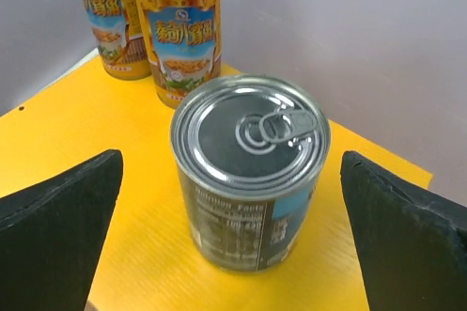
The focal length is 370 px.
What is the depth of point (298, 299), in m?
0.245
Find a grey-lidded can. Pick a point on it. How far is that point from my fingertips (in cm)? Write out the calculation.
Where the fingertips would meet: at (230, 160), depth ≈ 14.9 cm
Grey-lidded can: at (250, 135), depth ≈ 19.9 cm
Ahead = object depth - fingertip depth = 19.9 - 14.9 = 5.0 cm
Right of the fingertips ≈ 0.9 cm
Down from the fingertips ≈ -0.7 cm
Distance = √(ahead² + right² + down²) = √(5.0² + 0.9² + (-0.7)²) = 5.1 cm
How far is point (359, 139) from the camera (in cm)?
33.8
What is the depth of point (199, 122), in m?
0.202
